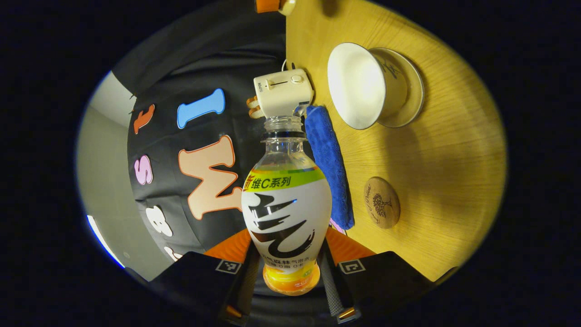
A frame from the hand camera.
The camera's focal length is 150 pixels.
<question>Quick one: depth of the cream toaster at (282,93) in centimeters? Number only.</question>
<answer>39.4</answer>
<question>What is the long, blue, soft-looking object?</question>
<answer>It is a folded blue towel.</answer>
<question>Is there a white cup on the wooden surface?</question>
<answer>Yes, a white cup is on the wooden surface.</answer>
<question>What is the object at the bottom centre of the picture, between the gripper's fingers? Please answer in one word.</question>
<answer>Bottle</answer>
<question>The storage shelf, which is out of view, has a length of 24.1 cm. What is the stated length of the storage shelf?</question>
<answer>24.1 cm</answer>
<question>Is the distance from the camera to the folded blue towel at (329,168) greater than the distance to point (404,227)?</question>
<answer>Yes</answer>
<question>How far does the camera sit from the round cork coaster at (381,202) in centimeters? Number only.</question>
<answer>22.0</answer>
